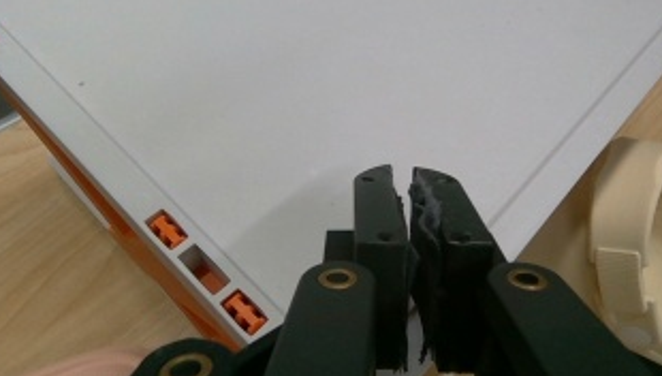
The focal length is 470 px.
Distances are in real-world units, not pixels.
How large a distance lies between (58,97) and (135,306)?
17.5 cm

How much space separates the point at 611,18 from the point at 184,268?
16.1 centimetres

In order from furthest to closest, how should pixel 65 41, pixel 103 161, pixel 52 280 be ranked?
pixel 52 280
pixel 65 41
pixel 103 161

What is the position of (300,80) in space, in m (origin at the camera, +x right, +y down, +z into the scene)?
(-0.009, -0.031, 0.133)

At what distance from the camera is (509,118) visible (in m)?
0.13

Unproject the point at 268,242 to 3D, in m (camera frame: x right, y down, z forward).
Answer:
(-0.014, 0.012, 0.106)

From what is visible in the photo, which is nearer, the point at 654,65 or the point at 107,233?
the point at 654,65

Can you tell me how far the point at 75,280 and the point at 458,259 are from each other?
26.2cm

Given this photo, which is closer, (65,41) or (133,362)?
(65,41)

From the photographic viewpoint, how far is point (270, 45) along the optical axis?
0.14 meters

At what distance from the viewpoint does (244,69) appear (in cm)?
13.4

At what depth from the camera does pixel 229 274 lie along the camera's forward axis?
101 millimetres

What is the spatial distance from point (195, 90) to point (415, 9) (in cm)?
7.6

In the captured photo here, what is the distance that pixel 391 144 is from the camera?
0.388 ft

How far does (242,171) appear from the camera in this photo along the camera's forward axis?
116 mm

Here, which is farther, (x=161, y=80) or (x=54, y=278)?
(x=54, y=278)

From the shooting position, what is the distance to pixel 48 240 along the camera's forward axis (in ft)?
0.94

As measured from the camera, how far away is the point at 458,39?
0.481 feet

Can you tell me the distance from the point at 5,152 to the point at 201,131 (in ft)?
0.88

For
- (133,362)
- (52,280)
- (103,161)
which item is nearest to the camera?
(103,161)

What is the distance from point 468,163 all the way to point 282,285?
0.191ft

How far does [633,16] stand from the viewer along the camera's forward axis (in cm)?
15.9

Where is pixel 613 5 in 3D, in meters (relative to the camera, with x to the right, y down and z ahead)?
(0.102, -0.066, 0.162)
